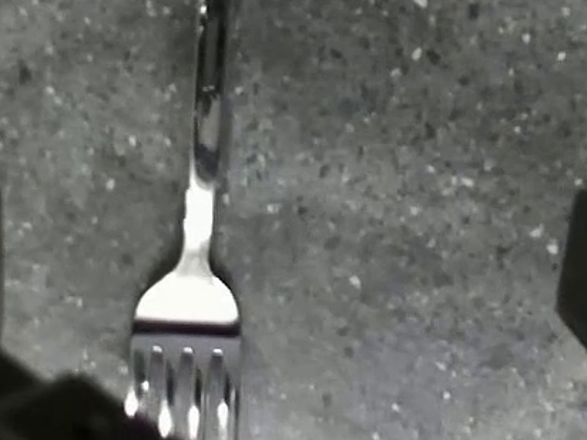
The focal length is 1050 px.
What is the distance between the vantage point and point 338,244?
231 mm

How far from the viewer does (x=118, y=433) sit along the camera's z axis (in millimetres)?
92

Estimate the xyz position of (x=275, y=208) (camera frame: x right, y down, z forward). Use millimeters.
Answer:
(-4, -3, 225)

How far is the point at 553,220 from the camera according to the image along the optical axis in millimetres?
236

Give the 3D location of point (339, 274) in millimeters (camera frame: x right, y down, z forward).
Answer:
(9, 11, 234)

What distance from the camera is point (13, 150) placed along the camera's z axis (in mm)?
209

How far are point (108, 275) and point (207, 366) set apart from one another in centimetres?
3.1

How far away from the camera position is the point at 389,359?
246mm

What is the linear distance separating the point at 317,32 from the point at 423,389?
0.291ft

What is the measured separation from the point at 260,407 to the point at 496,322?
5.5 centimetres

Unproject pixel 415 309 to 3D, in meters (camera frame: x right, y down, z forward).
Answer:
(0.025, 0.019, 0.241)

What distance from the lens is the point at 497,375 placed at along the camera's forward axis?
252 millimetres

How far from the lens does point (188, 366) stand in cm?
23.7

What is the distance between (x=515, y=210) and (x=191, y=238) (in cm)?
6.8

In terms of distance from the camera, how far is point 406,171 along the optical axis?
226 mm

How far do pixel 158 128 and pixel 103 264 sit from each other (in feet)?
0.110

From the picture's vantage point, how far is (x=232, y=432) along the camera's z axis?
247 mm
